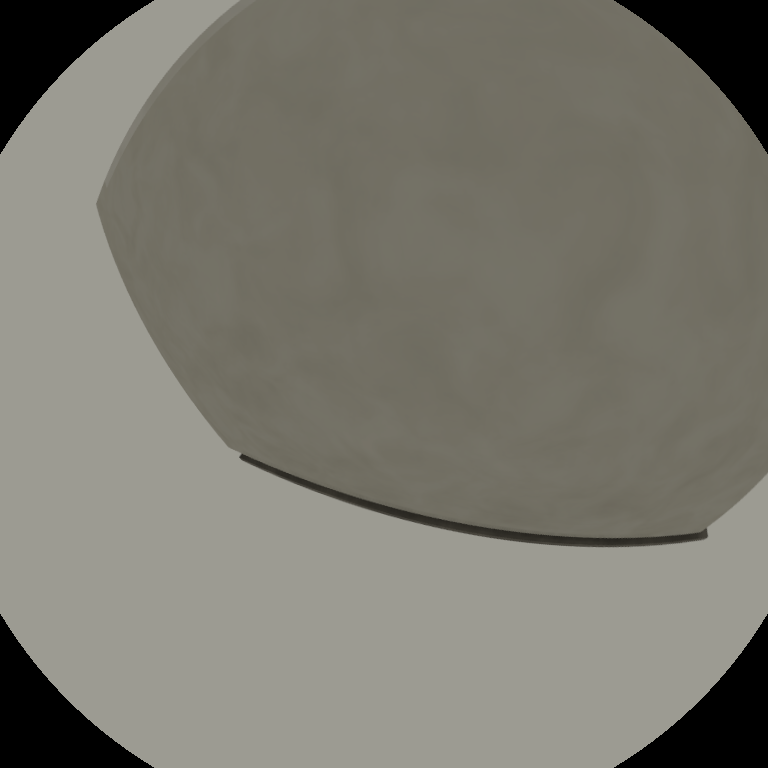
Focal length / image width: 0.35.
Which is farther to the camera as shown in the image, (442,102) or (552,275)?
(552,275)

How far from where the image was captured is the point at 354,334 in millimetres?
840

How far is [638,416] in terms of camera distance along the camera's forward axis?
1.947 feet

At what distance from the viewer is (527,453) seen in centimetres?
89.7

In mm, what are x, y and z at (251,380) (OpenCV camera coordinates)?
(-694, -18, 1297)

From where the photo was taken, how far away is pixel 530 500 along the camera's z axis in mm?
1097

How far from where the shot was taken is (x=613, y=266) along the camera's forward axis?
408mm

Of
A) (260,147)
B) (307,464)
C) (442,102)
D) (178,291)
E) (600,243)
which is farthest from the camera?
(307,464)

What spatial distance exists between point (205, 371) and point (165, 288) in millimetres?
606

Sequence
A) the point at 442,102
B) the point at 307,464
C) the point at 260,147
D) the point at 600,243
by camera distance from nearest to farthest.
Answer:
the point at 442,102 → the point at 600,243 → the point at 260,147 → the point at 307,464

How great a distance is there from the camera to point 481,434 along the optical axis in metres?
0.92

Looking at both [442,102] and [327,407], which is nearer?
[442,102]

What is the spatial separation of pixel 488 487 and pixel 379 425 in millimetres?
599

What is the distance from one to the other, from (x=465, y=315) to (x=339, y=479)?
1.43 metres

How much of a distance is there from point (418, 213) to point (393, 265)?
0.15m

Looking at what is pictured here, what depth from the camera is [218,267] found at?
85.3 centimetres

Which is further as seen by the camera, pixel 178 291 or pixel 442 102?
pixel 178 291

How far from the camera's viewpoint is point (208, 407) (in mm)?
1922

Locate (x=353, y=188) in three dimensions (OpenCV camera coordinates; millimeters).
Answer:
(-73, -471, 528)

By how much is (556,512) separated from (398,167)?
157.2 centimetres

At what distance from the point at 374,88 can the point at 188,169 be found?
2.462ft

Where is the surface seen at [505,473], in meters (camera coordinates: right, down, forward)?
(0.516, 0.380, 1.024)

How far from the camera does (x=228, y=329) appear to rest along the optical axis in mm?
1087
